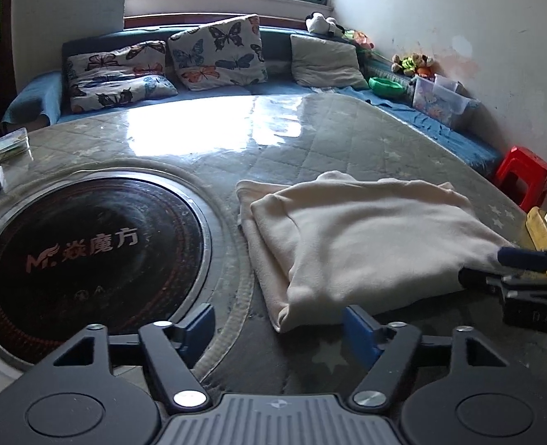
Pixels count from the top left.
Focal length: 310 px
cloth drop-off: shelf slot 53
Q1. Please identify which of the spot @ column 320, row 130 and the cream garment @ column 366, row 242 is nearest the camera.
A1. the cream garment

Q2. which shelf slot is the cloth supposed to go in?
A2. the cloth goes in shelf slot 53.

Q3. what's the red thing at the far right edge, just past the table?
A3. a plastic stool

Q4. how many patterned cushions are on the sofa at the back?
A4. two

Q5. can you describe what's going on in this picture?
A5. a black gripper is pointed at a folded cream cloth lying on a shiny grey table, next to a round black panel with writing on it. behind the table there's a blue sofa with cushions and some soft toys, and another dark gripper pokes in from the right.

